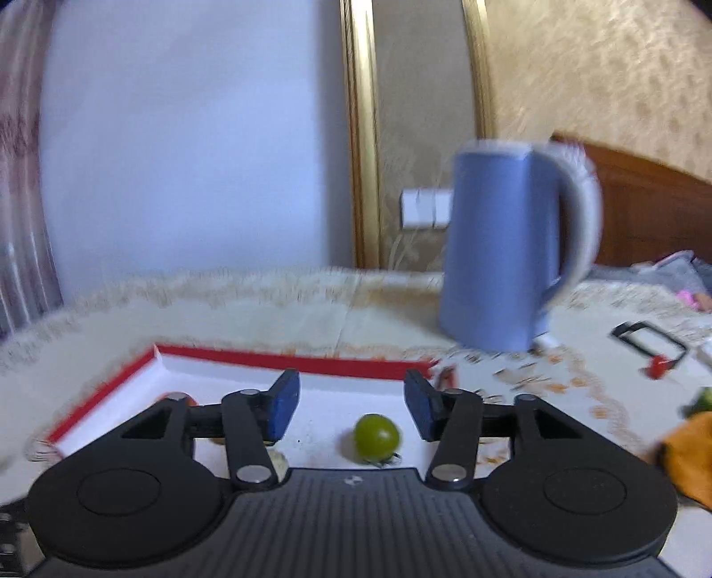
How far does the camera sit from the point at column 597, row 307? About 43.7 cm.
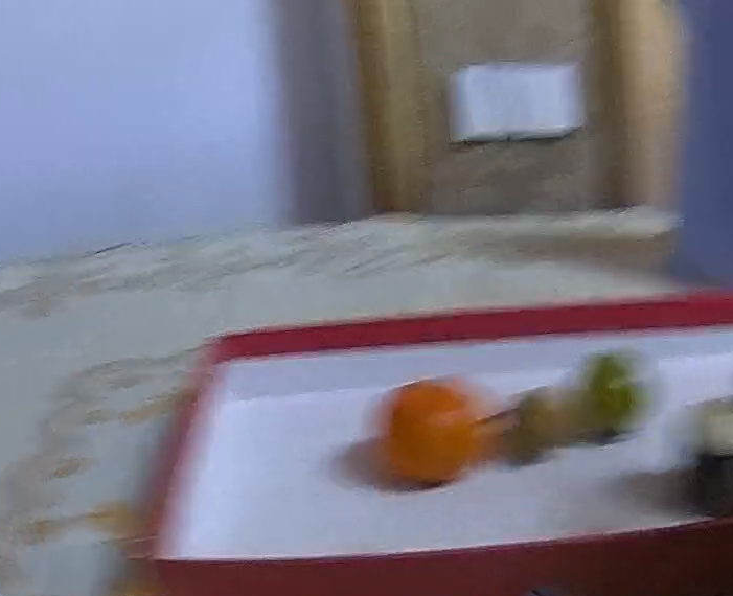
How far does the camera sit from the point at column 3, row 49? About 88.9 cm.
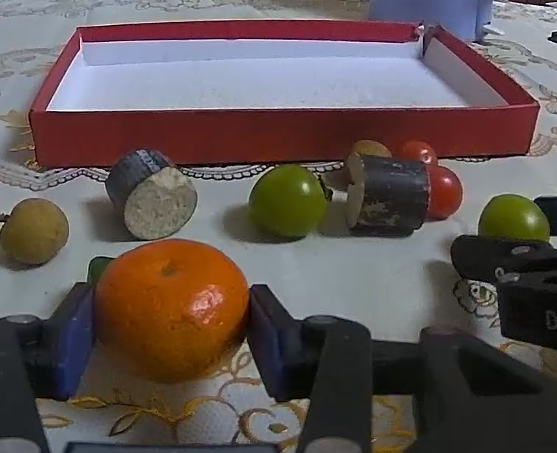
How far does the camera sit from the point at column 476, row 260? About 21.4 cm.
